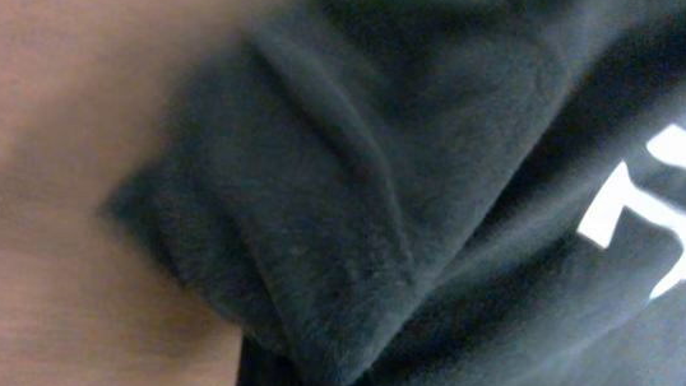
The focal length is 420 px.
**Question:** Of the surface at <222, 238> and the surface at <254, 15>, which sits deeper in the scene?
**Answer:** The surface at <254, 15>.

